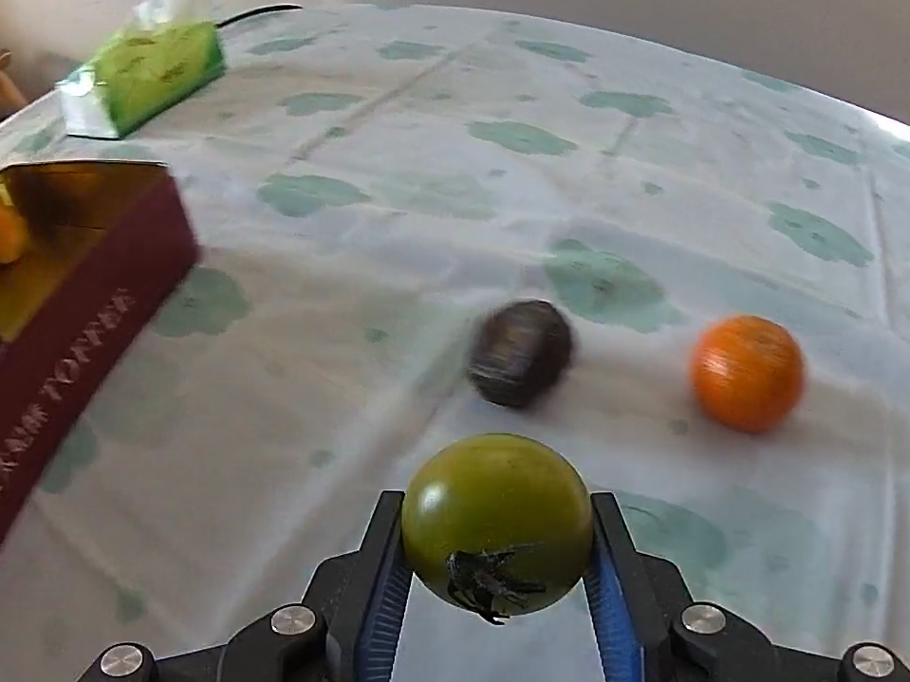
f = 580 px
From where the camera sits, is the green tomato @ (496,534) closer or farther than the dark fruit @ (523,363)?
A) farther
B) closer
B) closer

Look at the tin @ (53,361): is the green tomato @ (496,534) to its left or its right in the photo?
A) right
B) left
A) right

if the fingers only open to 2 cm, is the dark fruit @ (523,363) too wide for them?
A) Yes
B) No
A) Yes

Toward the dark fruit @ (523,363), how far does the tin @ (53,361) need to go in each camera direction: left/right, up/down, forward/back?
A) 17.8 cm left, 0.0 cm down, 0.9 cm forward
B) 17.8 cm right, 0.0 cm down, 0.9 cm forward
B) 17.8 cm right, 0.0 cm down, 0.9 cm forward

